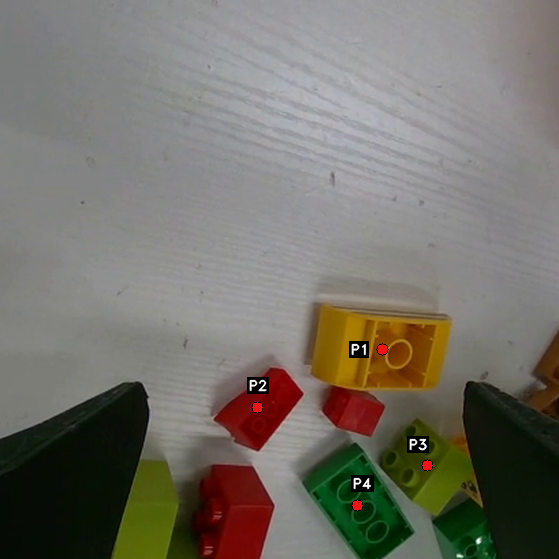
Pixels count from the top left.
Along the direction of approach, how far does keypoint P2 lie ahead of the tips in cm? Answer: 3.3 cm
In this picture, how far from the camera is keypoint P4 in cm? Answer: 25.5 cm
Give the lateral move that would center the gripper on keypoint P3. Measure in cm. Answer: Right by 5.4 cm
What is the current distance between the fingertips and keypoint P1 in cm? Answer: 8.2 cm
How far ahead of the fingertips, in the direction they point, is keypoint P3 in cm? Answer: 2.7 cm
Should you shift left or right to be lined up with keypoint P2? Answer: Left
